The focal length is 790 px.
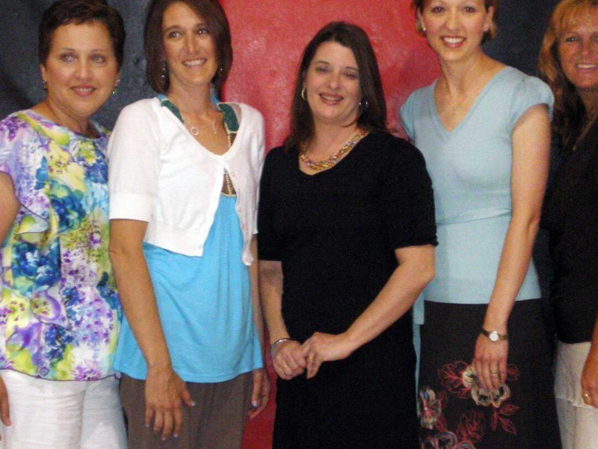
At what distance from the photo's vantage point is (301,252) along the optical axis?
6.44 feet

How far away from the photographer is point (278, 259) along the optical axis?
2.07 m

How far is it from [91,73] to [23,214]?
0.40 metres

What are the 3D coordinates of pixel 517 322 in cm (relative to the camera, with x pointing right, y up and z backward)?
(53, -24, -191)

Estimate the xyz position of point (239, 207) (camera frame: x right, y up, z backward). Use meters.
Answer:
(-0.15, 0.04, -2.02)

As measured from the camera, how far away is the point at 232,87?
2.66 m

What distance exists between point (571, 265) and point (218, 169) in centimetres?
94

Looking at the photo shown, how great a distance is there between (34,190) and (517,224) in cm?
114

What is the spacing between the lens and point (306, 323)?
195 centimetres

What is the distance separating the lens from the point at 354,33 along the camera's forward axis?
78.4 inches

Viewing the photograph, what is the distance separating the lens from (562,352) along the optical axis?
6.81ft

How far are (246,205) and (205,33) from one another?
1.50ft

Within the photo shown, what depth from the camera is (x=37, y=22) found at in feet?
8.61

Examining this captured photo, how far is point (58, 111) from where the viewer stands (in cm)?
202

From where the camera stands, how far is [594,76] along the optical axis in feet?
6.87

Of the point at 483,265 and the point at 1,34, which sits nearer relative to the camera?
the point at 483,265

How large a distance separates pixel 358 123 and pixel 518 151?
415 millimetres

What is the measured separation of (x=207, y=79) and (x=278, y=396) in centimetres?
84

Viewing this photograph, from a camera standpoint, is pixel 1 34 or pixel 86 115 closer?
pixel 86 115

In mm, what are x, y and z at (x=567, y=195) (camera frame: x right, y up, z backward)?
(703, 76, -2037)
